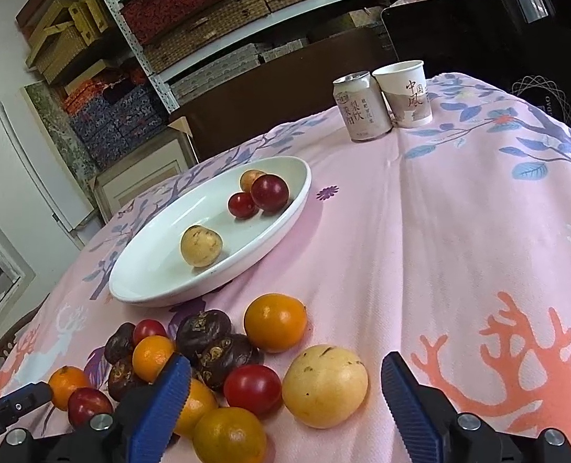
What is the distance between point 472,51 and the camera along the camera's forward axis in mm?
837

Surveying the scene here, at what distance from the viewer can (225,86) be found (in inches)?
46.43

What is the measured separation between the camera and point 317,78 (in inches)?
43.19

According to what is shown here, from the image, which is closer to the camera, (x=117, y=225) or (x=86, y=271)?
(x=86, y=271)

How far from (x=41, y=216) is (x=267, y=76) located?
119.2 centimetres

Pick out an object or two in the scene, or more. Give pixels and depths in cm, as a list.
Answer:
- yellow fruit (324,393): 13.0 cm

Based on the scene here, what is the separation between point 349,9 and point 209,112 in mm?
705

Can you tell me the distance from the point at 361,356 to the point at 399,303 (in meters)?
0.04

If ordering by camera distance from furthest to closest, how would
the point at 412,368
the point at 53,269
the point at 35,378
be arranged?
the point at 53,269, the point at 35,378, the point at 412,368

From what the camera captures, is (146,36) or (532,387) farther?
(146,36)

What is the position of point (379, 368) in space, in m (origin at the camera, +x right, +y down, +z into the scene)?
(0.049, 0.070, 0.152)

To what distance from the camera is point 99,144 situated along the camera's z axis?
1482 mm

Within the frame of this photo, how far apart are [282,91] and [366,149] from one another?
2.845 ft

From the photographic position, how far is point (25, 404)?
0.17 meters

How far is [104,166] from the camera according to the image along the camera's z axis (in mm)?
1550

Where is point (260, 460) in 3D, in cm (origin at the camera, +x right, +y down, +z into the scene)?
(-1.2, 10.6, 12.3)

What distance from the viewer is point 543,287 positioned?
0.446 ft

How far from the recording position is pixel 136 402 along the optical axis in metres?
0.08
